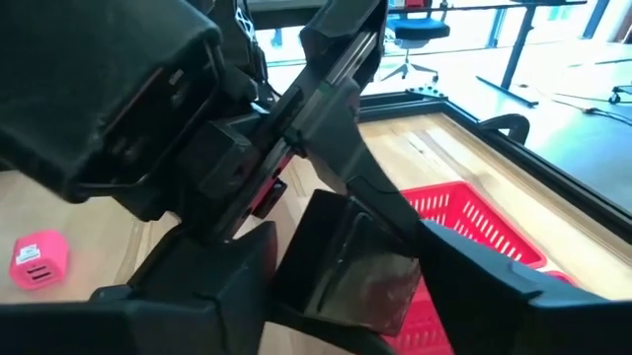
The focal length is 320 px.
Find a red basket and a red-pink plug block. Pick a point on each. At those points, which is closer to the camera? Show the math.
Red basket: at (448, 203), depth ≈ 34.0 cm
Red-pink plug block: at (38, 266), depth ≈ 28.4 cm
Comparison: 28.4 < 34.0
Closer: red-pink plug block
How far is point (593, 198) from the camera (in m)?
0.375
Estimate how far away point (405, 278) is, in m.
0.117
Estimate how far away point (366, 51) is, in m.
0.131
